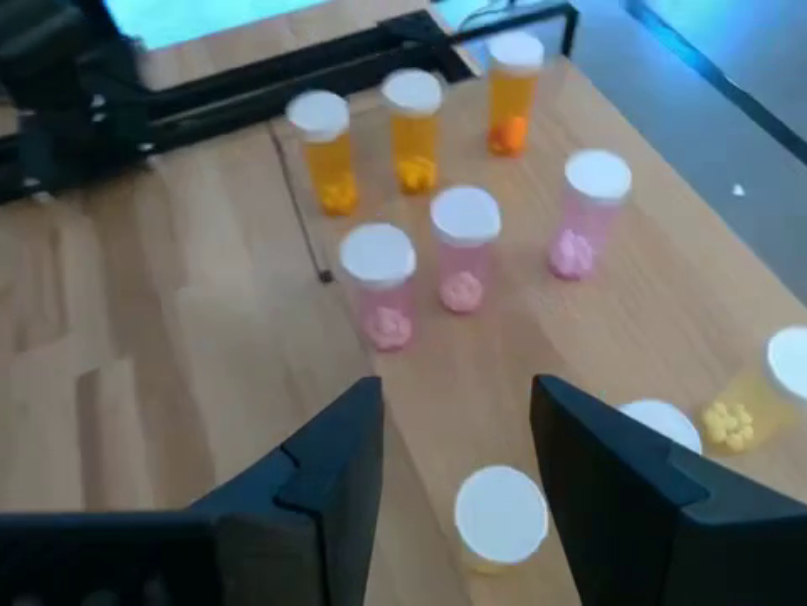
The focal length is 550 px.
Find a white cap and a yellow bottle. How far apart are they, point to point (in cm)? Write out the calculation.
White cap: at (501, 514), depth ≈ 15.4 cm
Yellow bottle: at (320, 118), depth ≈ 24.7 cm
Offset in the image plane ≈ 15.8 cm
Depth offset = 24.7 − 15.4 = 9.3 cm
Distance = √(offset in the image plane² + depth offset²) = √(15.8² + 9.3²) = 18.3 cm
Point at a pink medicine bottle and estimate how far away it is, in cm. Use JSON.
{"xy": [375, 246], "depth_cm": 20.5}
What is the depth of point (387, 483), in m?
0.365
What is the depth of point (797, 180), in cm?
161.1
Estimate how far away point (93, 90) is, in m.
0.496
